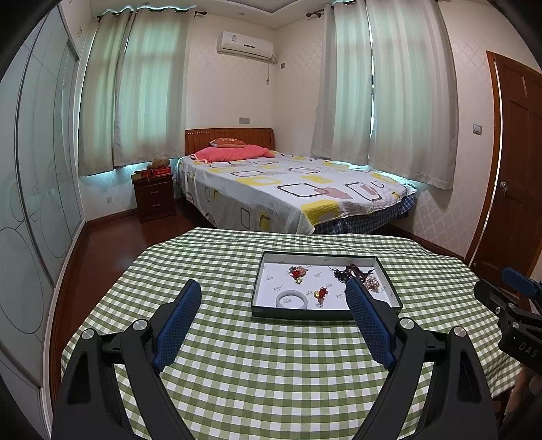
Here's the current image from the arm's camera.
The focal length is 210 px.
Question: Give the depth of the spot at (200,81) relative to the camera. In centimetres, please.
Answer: It's 208.2 centimetres away.

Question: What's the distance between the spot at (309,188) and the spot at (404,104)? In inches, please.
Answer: 53.3 inches or so.

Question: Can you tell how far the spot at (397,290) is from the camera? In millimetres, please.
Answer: 462 millimetres or so.

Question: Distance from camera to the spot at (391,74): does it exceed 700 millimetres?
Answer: Yes

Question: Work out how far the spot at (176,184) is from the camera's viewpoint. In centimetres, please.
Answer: It's about 233.7 centimetres away.

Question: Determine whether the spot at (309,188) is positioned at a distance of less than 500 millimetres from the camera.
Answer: No

